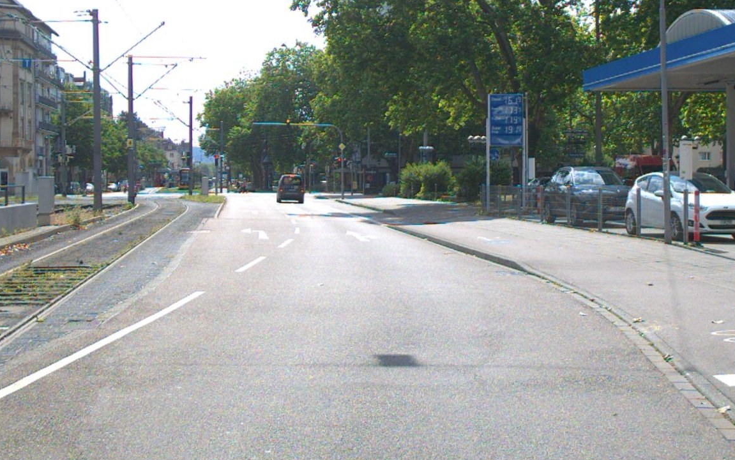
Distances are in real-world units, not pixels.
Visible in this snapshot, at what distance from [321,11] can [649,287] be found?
41.0 metres

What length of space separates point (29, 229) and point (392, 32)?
31.2 metres

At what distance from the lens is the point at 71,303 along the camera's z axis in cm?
1268

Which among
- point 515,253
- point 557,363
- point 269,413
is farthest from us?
point 515,253

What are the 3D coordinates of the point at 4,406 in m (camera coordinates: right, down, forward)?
(-2.44, 1.12, 6.96)

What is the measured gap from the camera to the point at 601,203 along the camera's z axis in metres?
25.8

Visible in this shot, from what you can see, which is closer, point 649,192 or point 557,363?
point 557,363

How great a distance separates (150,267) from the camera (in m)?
17.5

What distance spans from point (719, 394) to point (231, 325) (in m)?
5.14

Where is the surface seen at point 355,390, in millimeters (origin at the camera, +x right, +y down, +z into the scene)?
(-92, 1135, 7726)

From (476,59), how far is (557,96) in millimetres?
7140

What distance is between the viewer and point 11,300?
1279 centimetres

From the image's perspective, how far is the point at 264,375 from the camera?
834cm

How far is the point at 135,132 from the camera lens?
53728 mm

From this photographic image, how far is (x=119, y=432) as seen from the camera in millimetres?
6484

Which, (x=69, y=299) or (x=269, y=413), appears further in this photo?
(x=69, y=299)

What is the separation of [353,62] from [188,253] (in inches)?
1331

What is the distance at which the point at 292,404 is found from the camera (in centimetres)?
728

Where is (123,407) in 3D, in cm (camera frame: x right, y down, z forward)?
(-166, 114, 705)

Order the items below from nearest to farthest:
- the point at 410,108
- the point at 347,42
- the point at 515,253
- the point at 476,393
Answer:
the point at 476,393 < the point at 515,253 < the point at 347,42 < the point at 410,108

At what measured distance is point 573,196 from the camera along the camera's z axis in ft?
92.2

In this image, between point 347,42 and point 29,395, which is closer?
point 29,395

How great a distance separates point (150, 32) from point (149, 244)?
17945mm
